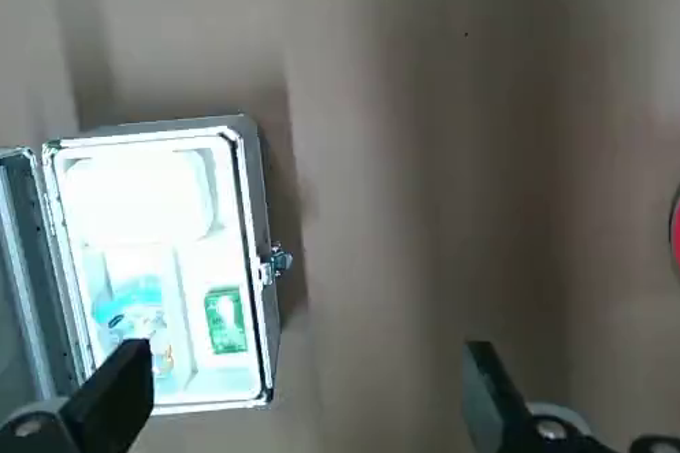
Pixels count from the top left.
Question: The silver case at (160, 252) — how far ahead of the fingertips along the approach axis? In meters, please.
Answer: About 0.309m

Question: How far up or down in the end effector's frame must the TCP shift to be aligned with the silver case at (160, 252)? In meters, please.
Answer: 0.056m down

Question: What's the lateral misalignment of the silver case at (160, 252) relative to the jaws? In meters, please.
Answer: 0.156m left

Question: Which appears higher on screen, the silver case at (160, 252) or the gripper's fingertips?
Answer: The silver case at (160, 252)

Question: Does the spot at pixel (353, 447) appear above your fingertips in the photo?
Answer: No

